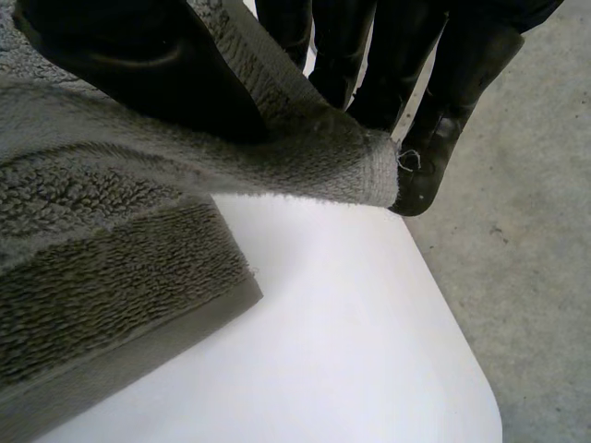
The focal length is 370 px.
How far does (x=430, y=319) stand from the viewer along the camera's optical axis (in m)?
0.445

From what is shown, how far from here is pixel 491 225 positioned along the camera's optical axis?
1.622 ft

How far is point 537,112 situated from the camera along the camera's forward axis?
1.472 feet

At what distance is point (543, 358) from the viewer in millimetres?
487

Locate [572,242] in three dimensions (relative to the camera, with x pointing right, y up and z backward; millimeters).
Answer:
(351, -30, -452)

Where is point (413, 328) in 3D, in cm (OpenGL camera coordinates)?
(12.8, -11.7, -38.5)

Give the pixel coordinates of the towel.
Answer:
(92,277)

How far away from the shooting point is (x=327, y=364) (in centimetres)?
24.1

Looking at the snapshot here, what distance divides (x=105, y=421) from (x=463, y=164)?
0.501 m

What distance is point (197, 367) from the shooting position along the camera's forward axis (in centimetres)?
16.8

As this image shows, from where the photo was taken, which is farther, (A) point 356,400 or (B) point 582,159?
(B) point 582,159

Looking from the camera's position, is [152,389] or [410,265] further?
[410,265]

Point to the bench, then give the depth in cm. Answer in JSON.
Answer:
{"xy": [332, 352], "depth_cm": 25.2}

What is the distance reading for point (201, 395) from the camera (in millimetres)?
163

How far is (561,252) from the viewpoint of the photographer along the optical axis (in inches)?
18.04

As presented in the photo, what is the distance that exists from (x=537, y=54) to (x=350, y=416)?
46.8 centimetres

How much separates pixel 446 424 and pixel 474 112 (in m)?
0.379

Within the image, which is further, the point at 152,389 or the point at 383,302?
the point at 383,302

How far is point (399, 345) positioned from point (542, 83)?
367 mm
